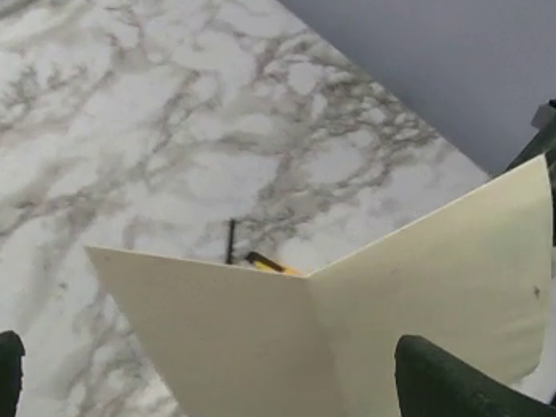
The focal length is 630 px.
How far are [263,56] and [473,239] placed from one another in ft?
2.079

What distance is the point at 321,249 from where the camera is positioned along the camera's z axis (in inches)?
25.94

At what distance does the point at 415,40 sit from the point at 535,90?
0.151 metres

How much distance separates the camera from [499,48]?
0.721m

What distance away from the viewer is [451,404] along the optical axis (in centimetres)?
11.0

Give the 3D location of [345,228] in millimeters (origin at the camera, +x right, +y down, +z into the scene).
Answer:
(71, 23, 681)

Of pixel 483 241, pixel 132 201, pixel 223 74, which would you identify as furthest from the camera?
pixel 223 74

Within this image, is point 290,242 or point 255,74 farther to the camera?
point 255,74

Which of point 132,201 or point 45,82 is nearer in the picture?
point 132,201

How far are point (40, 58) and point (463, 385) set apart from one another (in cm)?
67.6

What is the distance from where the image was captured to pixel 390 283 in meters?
0.180

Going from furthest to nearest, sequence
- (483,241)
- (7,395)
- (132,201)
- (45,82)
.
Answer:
(45,82)
(132,201)
(483,241)
(7,395)

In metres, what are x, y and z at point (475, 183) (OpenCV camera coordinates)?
(0.233, -0.028, 0.769)

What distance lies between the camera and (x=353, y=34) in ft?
2.711

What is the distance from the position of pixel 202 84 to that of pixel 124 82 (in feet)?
0.292

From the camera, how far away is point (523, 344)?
8.02 inches

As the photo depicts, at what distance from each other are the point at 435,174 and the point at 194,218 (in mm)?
299

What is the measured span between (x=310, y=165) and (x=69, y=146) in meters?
0.259

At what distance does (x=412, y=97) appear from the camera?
2.696 feet

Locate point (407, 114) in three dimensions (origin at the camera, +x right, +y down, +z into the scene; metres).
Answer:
(0.158, -0.113, 0.796)

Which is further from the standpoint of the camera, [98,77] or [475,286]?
[98,77]

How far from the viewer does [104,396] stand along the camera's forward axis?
0.518m

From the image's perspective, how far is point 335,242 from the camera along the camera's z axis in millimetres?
668
